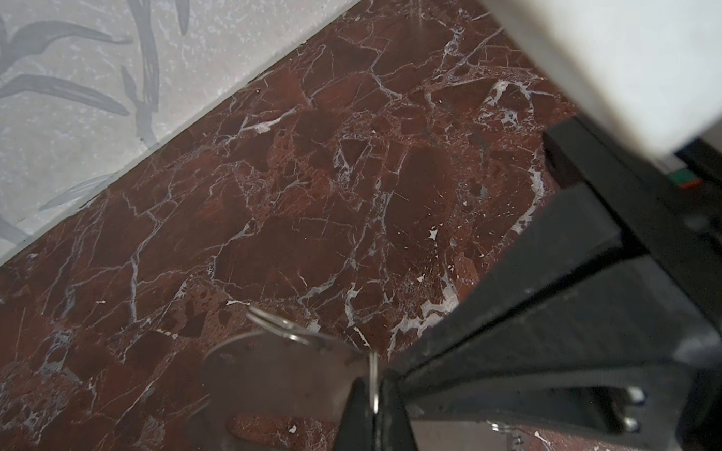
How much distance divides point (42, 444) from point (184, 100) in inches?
16.83

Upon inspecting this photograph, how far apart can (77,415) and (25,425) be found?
0.181 ft

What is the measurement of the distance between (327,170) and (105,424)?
1.072 feet

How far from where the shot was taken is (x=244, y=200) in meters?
0.450

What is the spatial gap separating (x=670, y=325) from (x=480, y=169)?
0.364 m

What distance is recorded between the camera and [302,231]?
0.413 m

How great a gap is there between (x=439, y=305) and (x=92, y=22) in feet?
1.706

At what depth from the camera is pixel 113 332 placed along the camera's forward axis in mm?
398

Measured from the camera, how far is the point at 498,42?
0.508 meters

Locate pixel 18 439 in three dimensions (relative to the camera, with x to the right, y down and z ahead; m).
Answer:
(-0.328, 0.190, 0.364)

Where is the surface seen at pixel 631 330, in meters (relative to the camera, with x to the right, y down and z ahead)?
(0.054, 0.019, 0.069)

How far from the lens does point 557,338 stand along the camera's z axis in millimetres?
78

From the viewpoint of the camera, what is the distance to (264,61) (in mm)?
602

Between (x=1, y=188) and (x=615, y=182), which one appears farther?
(x=1, y=188)

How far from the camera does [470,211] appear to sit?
38.5cm

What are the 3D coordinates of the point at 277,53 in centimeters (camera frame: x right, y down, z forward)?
(-14.6, -28.9, 60.8)

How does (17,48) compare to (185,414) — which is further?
(17,48)

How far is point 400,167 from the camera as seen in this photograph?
16.97 inches

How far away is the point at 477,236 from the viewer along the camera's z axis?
0.370m

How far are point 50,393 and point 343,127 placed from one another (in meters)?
0.420

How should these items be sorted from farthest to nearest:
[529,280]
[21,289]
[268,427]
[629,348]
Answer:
[21,289]
[268,427]
[529,280]
[629,348]

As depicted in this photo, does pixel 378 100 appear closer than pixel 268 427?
No

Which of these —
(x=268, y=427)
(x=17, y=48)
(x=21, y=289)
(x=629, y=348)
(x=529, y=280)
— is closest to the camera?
(x=629, y=348)
